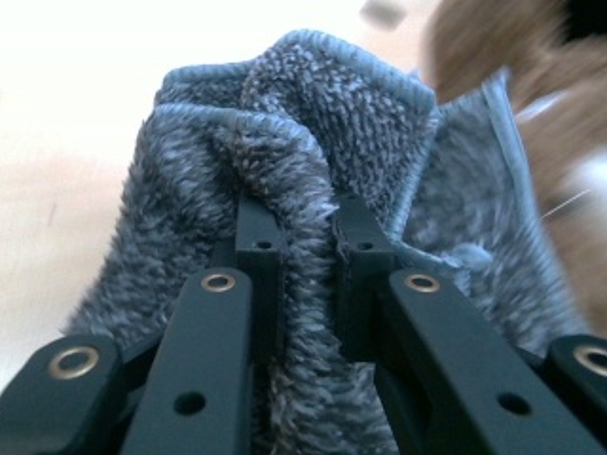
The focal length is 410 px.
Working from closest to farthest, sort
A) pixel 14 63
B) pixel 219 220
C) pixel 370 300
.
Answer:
1. pixel 370 300
2. pixel 219 220
3. pixel 14 63

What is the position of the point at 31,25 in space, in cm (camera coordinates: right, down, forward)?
(-19.8, -14.7, 28.3)

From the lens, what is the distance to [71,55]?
0.903ft

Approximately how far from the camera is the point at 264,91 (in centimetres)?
11.0

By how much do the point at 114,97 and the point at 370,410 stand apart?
25.6 centimetres

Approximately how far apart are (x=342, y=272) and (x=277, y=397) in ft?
0.10

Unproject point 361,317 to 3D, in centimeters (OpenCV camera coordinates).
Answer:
(1.1, 1.8, 8.4)

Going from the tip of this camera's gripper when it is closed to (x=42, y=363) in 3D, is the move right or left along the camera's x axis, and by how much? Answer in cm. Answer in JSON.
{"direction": "left", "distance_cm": 3.3}

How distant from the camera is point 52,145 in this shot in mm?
221

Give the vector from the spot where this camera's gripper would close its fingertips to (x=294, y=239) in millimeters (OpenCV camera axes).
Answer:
(2, 7, -13)

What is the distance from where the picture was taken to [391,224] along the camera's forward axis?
0.12m

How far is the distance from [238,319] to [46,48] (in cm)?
30.2

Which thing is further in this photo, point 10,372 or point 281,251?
point 10,372

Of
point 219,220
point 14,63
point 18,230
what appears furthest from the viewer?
point 14,63

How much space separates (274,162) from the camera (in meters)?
0.10

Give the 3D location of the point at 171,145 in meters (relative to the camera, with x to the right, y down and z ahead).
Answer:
(-0.036, -0.022, 0.109)

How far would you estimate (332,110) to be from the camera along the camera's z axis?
0.11 metres

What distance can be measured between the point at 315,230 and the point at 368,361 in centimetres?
3.0

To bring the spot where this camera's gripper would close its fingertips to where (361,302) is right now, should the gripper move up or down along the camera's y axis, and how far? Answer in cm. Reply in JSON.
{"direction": "down", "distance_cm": 2.0}

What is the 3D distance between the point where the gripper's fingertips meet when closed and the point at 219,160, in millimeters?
23

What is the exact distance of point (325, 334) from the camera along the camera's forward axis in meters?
0.09

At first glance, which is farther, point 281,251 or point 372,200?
point 372,200

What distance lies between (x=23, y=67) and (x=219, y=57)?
13.9cm

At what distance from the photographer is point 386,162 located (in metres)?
0.12

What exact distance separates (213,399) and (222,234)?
6.1 cm

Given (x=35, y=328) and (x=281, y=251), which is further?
(x=35, y=328)

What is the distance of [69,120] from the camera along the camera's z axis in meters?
0.24
